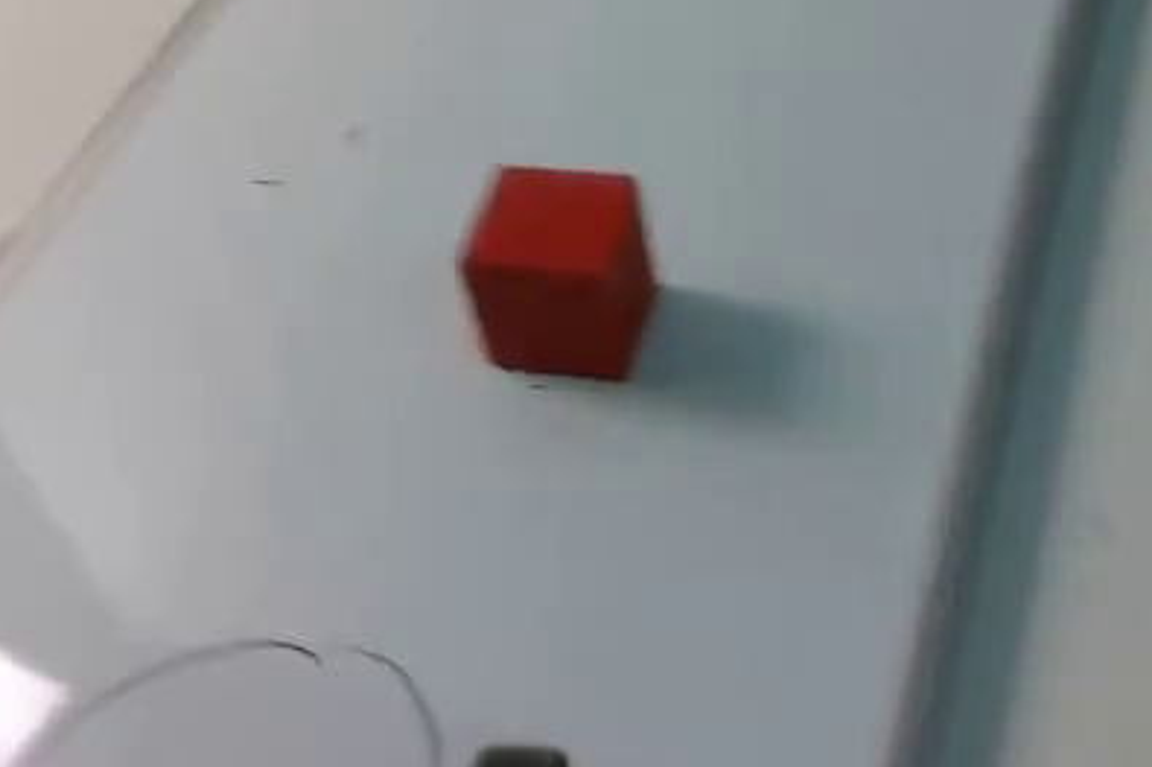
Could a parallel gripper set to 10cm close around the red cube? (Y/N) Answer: Y
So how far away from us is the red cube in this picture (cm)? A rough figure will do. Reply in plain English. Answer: I'd say 57cm.
